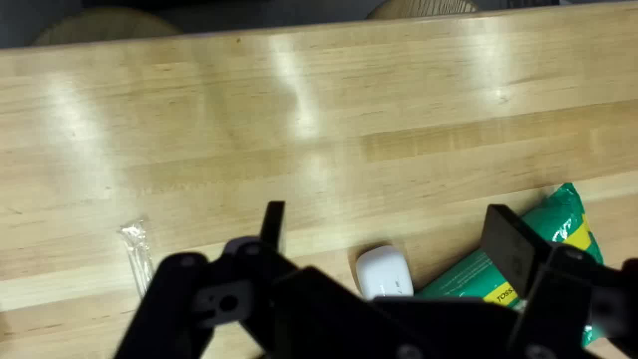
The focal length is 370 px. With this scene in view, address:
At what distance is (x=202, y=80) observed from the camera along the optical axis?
11.80 inches

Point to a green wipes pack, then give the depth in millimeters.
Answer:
[463,276], 345 millimeters

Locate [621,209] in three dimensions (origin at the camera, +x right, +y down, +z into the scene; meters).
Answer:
(0.338, 0.033, 0.410)

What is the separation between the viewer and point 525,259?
0.130m

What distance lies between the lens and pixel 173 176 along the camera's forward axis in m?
0.309

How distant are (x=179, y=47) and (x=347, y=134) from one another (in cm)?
15.7

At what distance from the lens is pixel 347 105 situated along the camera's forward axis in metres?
0.327

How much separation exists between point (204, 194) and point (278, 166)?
0.069 m

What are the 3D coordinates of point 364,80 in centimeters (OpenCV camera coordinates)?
(4.0, -8.9, 32.6)

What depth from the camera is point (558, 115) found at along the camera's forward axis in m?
0.372

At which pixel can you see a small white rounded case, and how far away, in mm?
(384, 272), 332 mm

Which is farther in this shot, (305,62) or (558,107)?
(558,107)

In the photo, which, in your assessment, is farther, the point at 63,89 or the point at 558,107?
the point at 558,107

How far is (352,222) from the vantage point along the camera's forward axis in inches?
13.73

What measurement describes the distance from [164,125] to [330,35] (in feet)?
0.520

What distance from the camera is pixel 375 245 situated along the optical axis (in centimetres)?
35.8

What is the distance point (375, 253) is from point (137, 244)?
0.210 m

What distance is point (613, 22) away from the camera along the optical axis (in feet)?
1.198

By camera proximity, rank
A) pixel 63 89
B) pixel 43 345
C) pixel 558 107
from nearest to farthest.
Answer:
pixel 63 89
pixel 43 345
pixel 558 107
